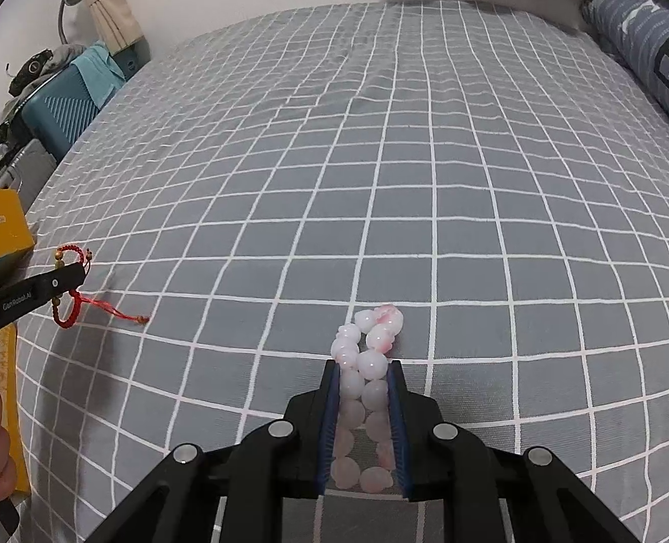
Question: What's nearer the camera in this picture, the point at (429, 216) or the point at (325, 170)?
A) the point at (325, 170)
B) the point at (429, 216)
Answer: B) the point at (429, 216)

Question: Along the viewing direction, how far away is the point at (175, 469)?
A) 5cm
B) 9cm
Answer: A) 5cm

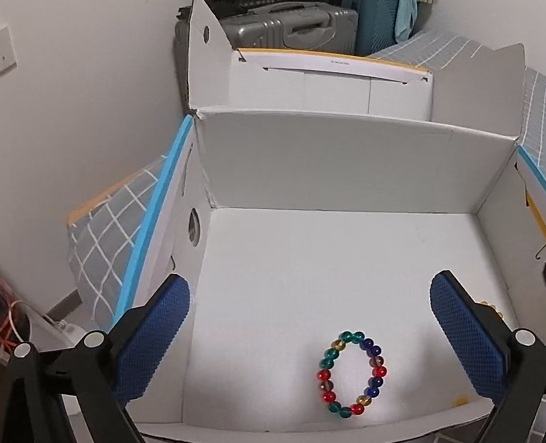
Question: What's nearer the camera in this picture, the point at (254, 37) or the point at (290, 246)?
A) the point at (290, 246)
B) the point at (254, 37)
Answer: A) the point at (290, 246)

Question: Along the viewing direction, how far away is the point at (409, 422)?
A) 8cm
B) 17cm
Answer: B) 17cm

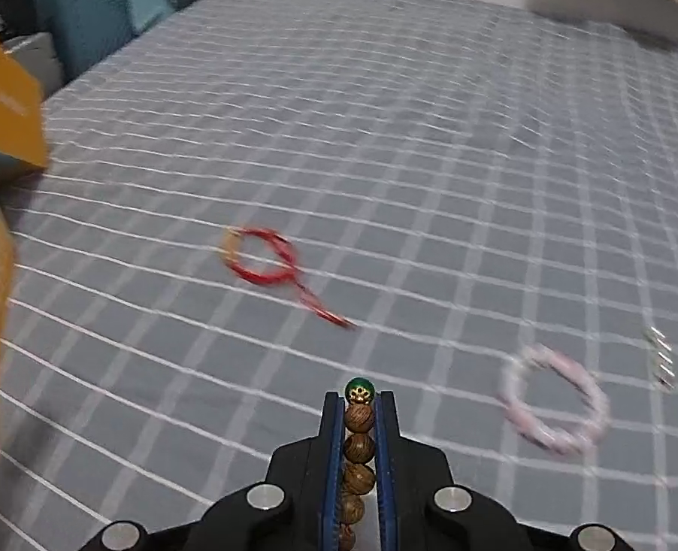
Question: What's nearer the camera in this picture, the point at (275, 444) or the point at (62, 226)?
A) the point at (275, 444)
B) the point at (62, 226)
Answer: A) the point at (275, 444)

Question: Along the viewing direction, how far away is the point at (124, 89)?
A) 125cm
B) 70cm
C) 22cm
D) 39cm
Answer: B) 70cm

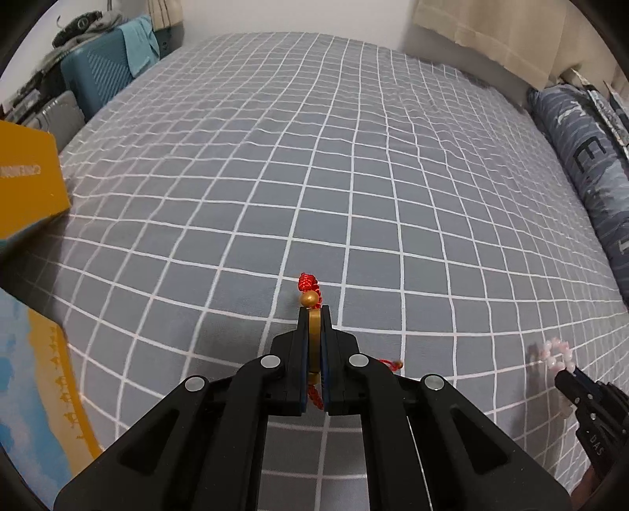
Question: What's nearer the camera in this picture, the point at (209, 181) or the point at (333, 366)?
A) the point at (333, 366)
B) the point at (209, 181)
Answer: A) the point at (333, 366)

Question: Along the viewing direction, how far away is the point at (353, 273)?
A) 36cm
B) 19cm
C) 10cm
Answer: B) 19cm

